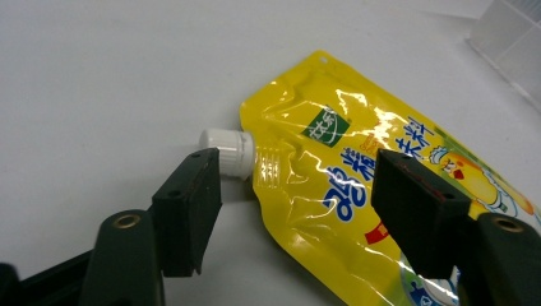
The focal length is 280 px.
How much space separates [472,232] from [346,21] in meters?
0.265

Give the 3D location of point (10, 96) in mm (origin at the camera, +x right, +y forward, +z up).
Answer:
(-127, 133, 28)

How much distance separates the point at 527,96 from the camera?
28.9 centimetres

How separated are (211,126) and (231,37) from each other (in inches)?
3.52

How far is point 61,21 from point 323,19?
0.686 ft

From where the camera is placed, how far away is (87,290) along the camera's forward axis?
0.151 ft

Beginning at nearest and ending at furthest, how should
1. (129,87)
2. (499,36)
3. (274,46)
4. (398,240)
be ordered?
(398,240)
(129,87)
(274,46)
(499,36)

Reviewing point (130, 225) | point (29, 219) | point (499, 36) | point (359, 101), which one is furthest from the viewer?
point (499, 36)

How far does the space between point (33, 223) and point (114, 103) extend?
68 millimetres

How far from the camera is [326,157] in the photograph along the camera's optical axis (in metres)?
0.138

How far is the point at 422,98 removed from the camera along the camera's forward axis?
0.235 metres

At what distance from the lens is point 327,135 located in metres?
0.160

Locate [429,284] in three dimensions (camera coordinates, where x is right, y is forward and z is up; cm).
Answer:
(6.5, 11.3, -5.4)

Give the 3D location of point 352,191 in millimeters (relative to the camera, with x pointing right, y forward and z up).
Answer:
(38, 129, -17)

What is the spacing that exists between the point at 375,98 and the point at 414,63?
4.62 inches

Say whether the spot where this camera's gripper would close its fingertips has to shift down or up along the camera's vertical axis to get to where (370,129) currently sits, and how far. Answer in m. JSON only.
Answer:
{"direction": "up", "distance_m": 0.021}

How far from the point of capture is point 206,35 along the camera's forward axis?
201 millimetres

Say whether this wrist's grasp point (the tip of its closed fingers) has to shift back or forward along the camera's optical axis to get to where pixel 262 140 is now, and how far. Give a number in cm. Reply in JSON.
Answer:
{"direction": "forward", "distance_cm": 2.5}

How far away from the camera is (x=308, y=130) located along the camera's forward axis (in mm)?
159

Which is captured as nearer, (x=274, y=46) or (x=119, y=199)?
(x=119, y=199)

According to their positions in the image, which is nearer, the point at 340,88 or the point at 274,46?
the point at 340,88

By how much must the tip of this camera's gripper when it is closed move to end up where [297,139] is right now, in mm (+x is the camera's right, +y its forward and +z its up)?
(5, 33, 13)

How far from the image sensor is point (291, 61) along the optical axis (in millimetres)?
212

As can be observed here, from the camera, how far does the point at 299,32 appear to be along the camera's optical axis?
0.238 meters

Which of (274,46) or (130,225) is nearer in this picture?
(130,225)

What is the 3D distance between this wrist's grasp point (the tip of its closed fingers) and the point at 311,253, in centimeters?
3.7

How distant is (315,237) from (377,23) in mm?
266
